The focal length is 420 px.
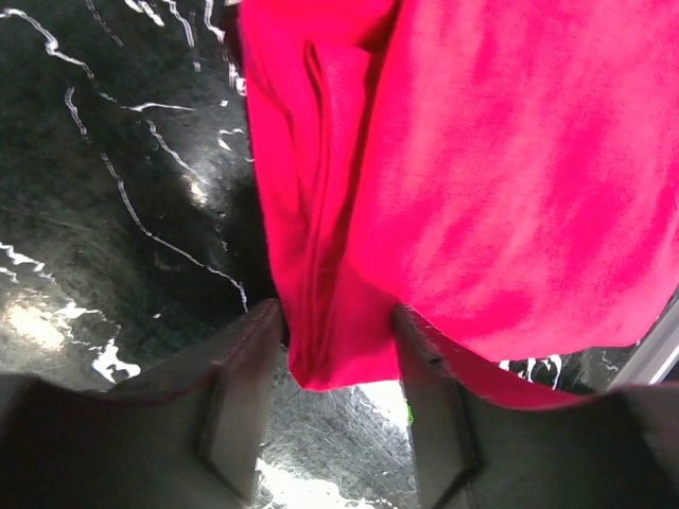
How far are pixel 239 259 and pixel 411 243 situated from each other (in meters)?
0.060

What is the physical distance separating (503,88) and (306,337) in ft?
0.367

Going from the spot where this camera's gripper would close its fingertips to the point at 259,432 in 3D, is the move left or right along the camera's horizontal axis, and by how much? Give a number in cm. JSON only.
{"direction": "left", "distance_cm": 1.8}

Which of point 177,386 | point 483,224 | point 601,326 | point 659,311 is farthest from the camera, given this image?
point 659,311

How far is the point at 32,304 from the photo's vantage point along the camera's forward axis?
0.395 ft

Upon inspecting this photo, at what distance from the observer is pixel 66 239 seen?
0.120 meters

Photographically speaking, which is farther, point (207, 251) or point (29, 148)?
point (207, 251)

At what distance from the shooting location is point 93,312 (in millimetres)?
128

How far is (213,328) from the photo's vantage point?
5.74 inches

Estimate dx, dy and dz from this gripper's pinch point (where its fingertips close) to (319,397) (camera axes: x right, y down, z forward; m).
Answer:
(-0.007, 0.039, 0.023)

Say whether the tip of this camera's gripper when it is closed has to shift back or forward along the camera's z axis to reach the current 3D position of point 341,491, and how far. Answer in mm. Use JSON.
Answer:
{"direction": "forward", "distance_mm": 41}

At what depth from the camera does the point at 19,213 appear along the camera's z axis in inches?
4.48

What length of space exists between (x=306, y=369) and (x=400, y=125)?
88 mm

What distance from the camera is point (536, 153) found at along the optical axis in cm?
15.8

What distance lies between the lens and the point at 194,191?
0.434ft

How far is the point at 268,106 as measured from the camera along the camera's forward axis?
5.13 inches

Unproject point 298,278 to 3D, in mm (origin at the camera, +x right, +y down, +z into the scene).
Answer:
(-15, 7, 142)

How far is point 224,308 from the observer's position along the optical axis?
0.146m

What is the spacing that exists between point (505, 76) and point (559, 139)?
0.037 meters

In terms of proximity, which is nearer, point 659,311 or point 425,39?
point 425,39

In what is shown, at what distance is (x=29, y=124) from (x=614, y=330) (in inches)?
9.90

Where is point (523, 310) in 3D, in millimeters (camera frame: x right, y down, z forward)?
(75, 21, 169)

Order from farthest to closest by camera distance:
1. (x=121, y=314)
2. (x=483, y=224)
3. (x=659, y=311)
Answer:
(x=659, y=311), (x=483, y=224), (x=121, y=314)

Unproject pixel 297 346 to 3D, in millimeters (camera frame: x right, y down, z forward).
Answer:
(-15, 31, 145)

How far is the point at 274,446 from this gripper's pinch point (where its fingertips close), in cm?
6.7

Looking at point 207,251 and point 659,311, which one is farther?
point 659,311

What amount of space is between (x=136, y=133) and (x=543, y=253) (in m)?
0.156
